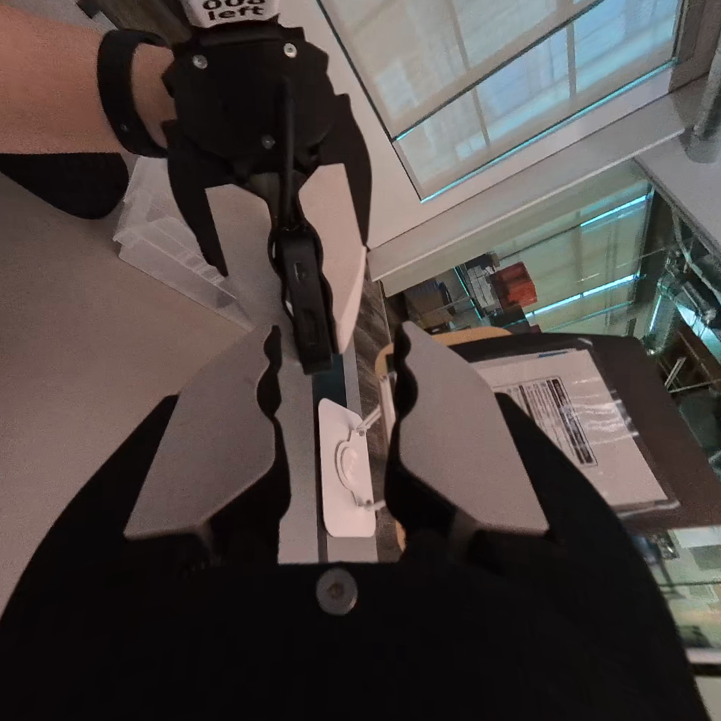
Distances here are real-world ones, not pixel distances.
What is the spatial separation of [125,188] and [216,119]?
0.332 m

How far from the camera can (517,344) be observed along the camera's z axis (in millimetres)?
568

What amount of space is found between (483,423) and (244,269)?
127 mm

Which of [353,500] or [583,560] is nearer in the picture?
[583,560]

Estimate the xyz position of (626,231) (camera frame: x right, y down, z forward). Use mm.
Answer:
(3105, -1539, 4239)

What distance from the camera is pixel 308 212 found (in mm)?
162

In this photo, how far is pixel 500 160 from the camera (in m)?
3.134

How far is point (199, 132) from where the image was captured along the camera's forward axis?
0.479 feet

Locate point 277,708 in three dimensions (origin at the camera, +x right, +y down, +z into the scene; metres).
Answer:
(-0.010, 0.040, 0.041)

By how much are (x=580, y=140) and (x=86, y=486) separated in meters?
4.083

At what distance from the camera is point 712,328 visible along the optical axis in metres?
3.592

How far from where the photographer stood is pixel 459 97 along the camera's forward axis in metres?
2.694

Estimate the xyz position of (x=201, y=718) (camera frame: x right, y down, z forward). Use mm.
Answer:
(-18, 40, 40)

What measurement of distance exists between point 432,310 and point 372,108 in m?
1.977

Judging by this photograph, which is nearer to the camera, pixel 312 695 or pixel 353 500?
pixel 312 695

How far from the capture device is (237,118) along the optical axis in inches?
5.87

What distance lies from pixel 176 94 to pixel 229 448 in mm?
158

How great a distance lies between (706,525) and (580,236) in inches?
182.99

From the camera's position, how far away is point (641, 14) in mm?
2430

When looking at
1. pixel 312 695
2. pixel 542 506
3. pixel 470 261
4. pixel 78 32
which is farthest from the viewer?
pixel 470 261

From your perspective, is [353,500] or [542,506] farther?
[353,500]

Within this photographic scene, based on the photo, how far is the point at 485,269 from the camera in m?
3.781

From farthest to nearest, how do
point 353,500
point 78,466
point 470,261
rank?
1. point 470,261
2. point 353,500
3. point 78,466
